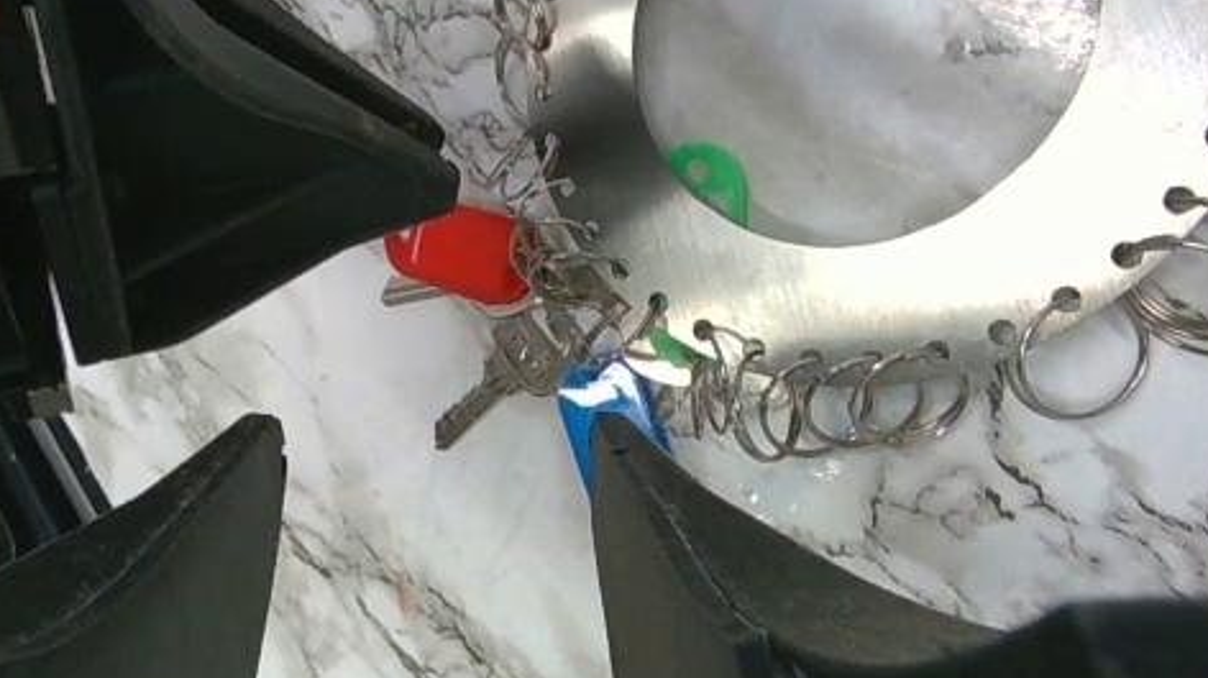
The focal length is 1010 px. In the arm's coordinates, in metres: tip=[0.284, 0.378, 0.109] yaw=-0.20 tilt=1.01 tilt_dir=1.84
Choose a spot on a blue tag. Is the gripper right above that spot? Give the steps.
Blue tag: at (595, 390)
Going straight down, the gripper lands at: (689, 387)
Offset right in the picture ≈ -0.022 m
Offset up in the picture ≈ -0.001 m
Picture right, in the arm's axes = (cos(yaw), sin(yaw)) = (cos(-0.20), sin(-0.20)) = (0.980, -0.199)
Picture up, in the arm's axes = (-sin(yaw), cos(yaw)) = (0.199, 0.980)
Move = offset right * picture right + offset up * picture up = -0.022 * (0.980, -0.199) + (-0.001) * (0.199, 0.980) = (-0.022, 0.003) m
Target = tip + move = (0.284, 0.378) + (-0.022, 0.003) = (0.262, 0.381) m
Distance to move = sqrt((-0.022)^2 + 0.003^2) = 0.022 m
Lined up (within 0.02 m)? 0.022 >= 0.02, so no
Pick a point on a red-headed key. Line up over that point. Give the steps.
Red-headed key: at (456, 254)
Going straight down, the gripper lands at: (689, 387)
Offset right in the picture ≈ -0.057 m
Offset up in the picture ≈ 0.031 m
Picture right, in the arm's axes = (cos(yaw), sin(yaw)) = (cos(-0.20), sin(-0.20)) = (0.980, -0.199)
Picture up, in the arm's axes = (-sin(yaw), cos(yaw)) = (0.199, 0.980)
Move = offset right * picture right + offset up * picture up = -0.057 * (0.980, -0.199) + 0.031 * (0.199, 0.980) = (-0.050, 0.042) m
Target = tip + move = (0.284, 0.378) + (-0.050, 0.042) = (0.234, 0.420) m
Distance to move = sqrt((-0.050)^2 + 0.042^2) = 0.065 m
Already lined up (within 0.02 m)? 0.065 >= 0.02, so no
